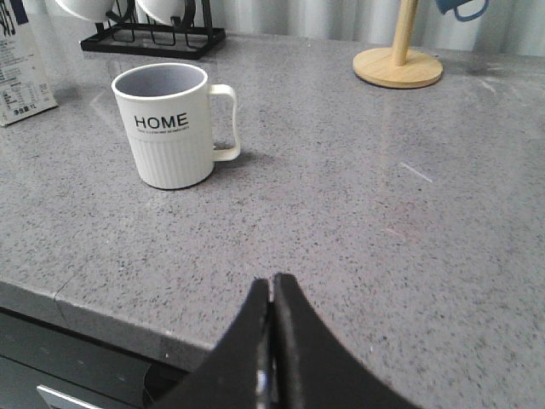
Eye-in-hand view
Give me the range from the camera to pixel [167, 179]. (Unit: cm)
39.1
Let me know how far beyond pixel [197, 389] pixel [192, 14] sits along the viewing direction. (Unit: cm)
59.4
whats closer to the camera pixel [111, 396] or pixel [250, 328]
pixel [250, 328]
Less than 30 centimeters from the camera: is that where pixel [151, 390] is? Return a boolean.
false
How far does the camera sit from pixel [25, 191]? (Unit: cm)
40.5
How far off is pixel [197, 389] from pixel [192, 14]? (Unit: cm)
67.9
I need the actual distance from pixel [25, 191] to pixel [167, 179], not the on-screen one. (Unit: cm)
14.0
